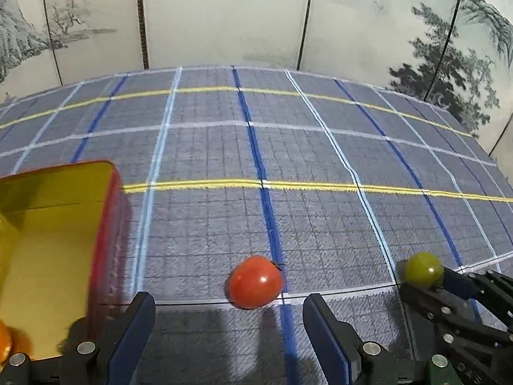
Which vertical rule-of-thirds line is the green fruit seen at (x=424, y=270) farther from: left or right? left
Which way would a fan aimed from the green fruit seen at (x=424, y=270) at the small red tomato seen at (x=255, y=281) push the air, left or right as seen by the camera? left
